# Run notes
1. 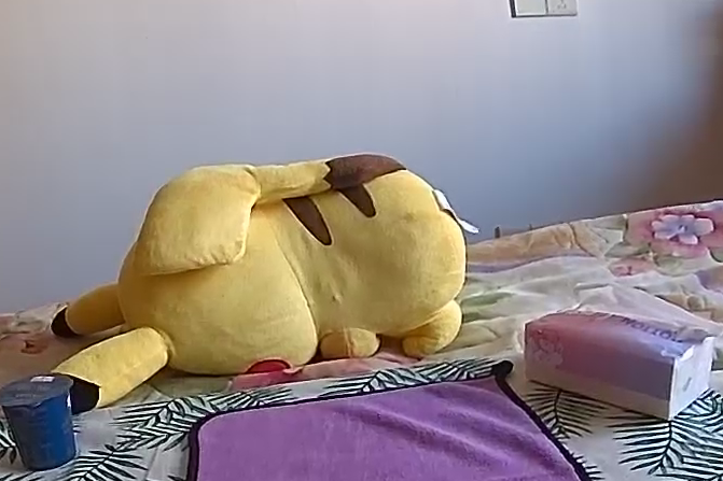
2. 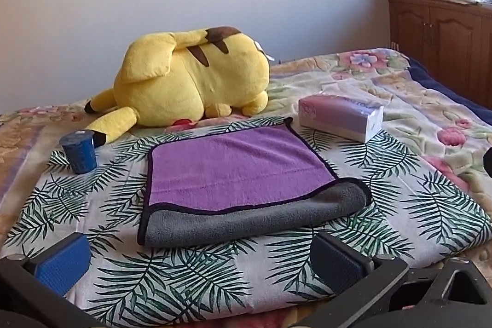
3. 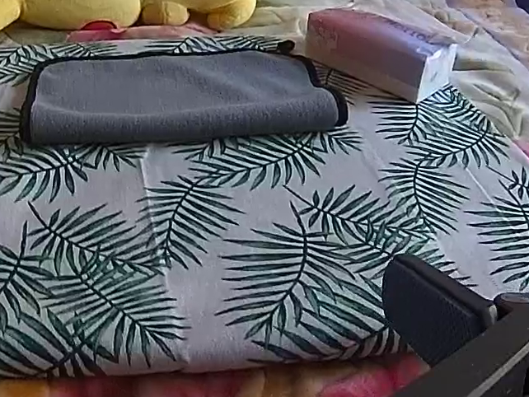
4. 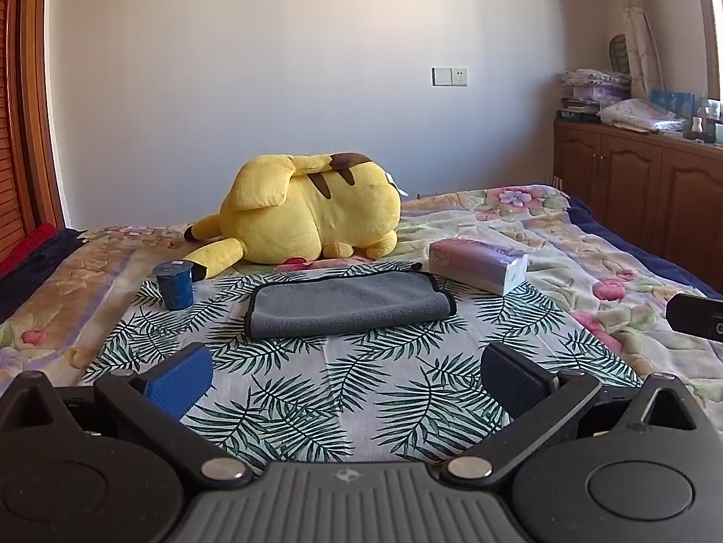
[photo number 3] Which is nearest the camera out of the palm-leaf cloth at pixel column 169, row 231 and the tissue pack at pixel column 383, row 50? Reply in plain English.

The palm-leaf cloth.

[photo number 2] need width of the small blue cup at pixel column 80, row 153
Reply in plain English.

My estimate is 59 millimetres.

